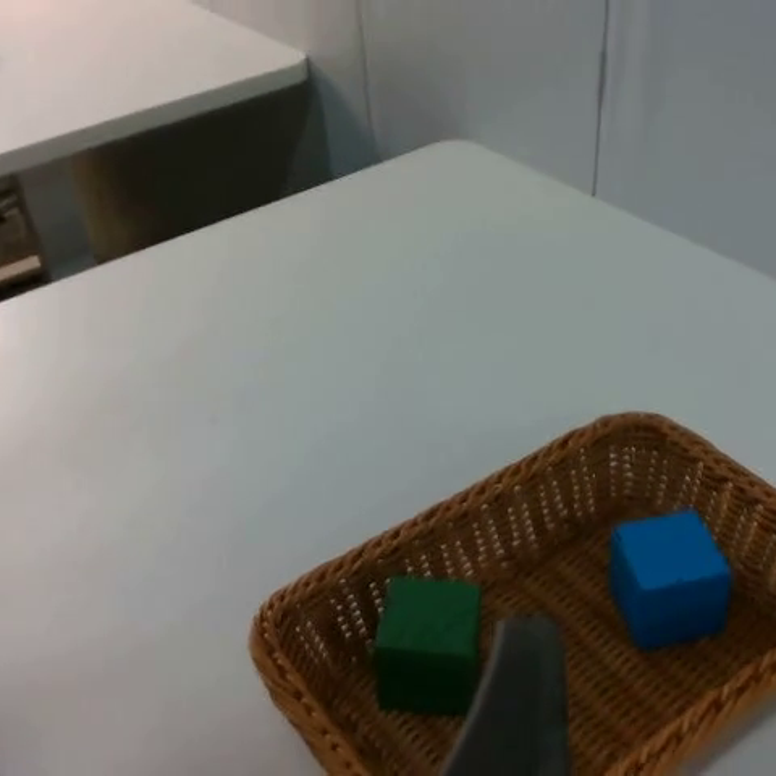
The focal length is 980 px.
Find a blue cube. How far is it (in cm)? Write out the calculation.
Location: (668, 569)
Opposite edges: (655, 517), (685, 640)
Size in the image = sqrt((685 - 655)^2 + (640 - 517)^2) = 127 px
Real size: about 6.8 cm
Depth = focal length * real size / size in the image = 980 * 6.8 / 127 = 52.5 cm
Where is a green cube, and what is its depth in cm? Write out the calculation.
Location: (427, 634)
Opposite edges: (426, 579), (426, 713)
Size in the image = 713 - 579 = 134 px
Real size: about 6.8 cm
Depth = focal length * real size / size in the image = 980 * 6.8 / 134 = 49.7 cm
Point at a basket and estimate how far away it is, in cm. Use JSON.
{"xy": [524, 534], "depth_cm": 59.3}
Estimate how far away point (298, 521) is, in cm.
64.4
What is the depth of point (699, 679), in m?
0.53
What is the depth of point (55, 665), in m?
0.56
